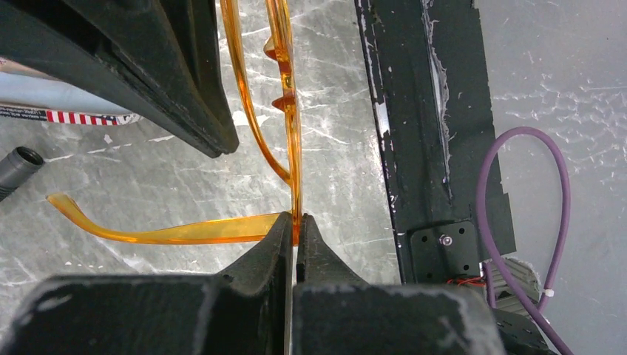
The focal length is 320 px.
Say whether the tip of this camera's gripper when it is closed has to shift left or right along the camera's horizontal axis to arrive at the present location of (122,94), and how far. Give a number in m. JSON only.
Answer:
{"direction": "left", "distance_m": 0.050}

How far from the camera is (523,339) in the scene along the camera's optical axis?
21.7 centimetres

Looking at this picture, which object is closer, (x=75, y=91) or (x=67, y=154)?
(x=75, y=91)

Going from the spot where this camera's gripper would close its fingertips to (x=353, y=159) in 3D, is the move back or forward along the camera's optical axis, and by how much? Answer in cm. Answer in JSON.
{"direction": "forward", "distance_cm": 17.1}

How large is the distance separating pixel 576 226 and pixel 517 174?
0.09 meters

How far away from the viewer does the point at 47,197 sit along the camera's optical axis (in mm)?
298

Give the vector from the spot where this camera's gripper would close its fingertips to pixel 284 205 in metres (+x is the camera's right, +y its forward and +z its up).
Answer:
(-0.022, 0.172, -0.009)

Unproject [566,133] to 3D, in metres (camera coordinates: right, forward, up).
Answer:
(0.266, 0.331, 0.048)

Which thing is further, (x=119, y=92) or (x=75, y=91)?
(x=75, y=91)

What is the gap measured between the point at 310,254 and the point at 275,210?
233mm

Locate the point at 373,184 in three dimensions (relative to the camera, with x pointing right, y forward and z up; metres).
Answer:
(0.061, 0.325, -0.005)

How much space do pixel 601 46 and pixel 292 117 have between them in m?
0.38

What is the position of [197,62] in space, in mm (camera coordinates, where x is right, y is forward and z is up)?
(-41, 113, 42)

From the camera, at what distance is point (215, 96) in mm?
123

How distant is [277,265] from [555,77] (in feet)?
1.23

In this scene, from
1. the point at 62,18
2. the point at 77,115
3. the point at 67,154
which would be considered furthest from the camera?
the point at 67,154

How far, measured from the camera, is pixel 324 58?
30.7 centimetres

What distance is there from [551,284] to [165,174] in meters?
0.42

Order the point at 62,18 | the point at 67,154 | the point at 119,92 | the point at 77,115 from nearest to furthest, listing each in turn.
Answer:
1. the point at 62,18
2. the point at 119,92
3. the point at 77,115
4. the point at 67,154

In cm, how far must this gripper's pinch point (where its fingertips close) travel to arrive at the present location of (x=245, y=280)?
7.8

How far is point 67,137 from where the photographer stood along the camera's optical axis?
296 millimetres

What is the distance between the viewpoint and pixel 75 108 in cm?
25.9

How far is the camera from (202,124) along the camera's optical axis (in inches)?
4.53

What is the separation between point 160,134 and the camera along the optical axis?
0.993ft

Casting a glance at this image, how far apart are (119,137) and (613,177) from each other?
51.1cm

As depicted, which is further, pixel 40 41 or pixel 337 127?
pixel 337 127

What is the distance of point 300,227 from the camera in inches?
4.71
